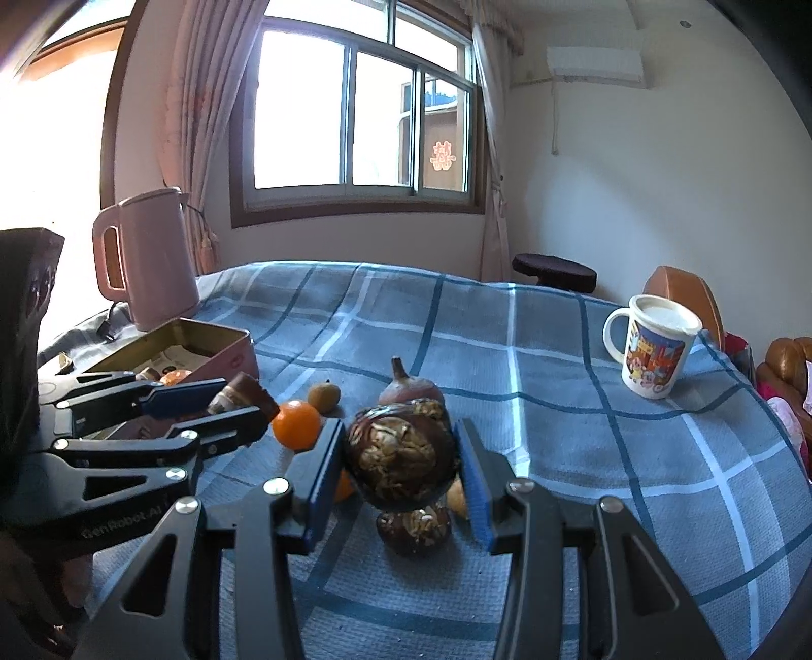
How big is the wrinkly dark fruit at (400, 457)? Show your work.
True size ≈ 3.9 cm
Edges: (345, 467), (456, 447)
Size in the image = √((456 - 345)² + (467 - 447)²) = 113 px
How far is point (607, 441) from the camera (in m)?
0.21
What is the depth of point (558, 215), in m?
2.05
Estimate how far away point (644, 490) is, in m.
0.16
